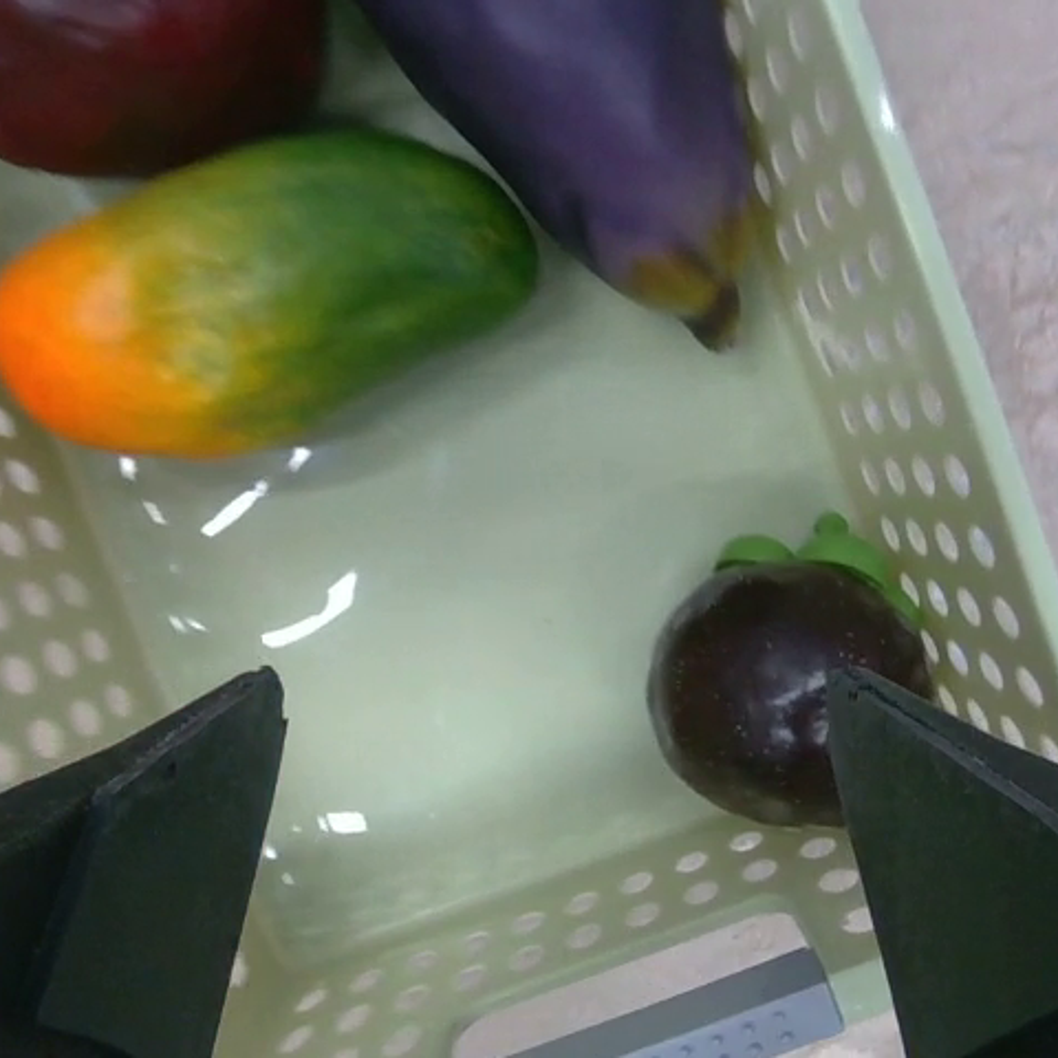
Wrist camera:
<question>If a marble started at the orange-green fruit at pixel x=325, y=254 and rolled straight toward the right edge of the photo, would it cross the photo's centre line?</question>
<answer>yes</answer>
<question>Suppose the photo fades out column by column, beginning on the right. Is the orange-green fruit at pixel x=325, y=254 gone before the middle of the picture?</question>
<answer>no</answer>
